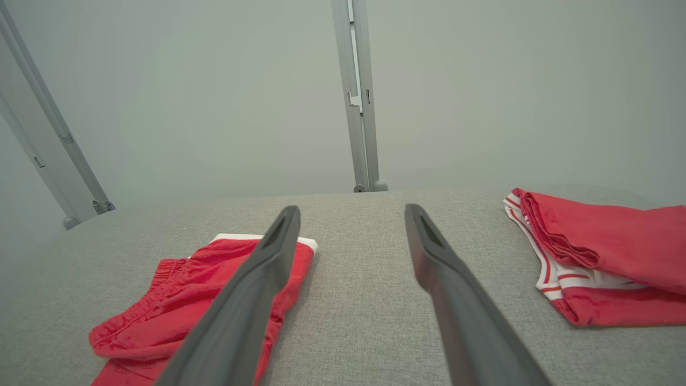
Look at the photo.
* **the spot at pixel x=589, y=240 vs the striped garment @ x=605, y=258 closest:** the striped garment @ x=605, y=258
